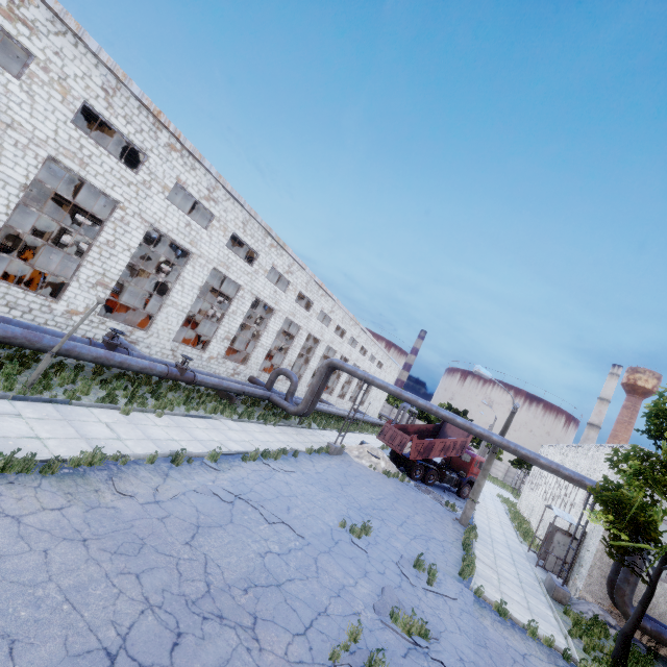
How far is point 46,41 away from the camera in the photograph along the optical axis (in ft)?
37.7

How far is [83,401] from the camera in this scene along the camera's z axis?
10359 millimetres

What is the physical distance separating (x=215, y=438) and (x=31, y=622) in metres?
9.25

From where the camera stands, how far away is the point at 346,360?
43.7m

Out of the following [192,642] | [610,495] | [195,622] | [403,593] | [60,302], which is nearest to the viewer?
[192,642]

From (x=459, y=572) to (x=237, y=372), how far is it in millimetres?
19141

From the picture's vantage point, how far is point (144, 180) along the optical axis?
15.6 meters

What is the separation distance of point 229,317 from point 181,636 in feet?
64.6

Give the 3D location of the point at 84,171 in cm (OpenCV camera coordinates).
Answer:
(-1016, -662, 1363)

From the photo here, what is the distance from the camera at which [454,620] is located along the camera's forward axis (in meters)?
8.87

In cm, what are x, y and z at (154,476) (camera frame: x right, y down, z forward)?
(-457, 367, 853)

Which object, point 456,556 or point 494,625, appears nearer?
point 494,625

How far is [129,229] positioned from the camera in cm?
1581

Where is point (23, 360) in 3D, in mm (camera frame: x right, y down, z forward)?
(-10750, 921, 11562)

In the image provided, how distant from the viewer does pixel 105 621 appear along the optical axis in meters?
4.54

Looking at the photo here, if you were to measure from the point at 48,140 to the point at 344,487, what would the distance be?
1827 centimetres

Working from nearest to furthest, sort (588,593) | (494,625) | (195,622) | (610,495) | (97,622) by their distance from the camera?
(97,622), (195,622), (494,625), (610,495), (588,593)

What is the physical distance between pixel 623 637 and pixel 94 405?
18494 millimetres

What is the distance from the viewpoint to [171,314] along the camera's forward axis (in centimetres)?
1925

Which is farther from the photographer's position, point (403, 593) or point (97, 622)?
point (403, 593)

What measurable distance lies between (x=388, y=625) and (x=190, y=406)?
1103 centimetres

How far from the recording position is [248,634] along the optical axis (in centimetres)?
543

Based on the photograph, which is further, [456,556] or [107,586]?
[456,556]
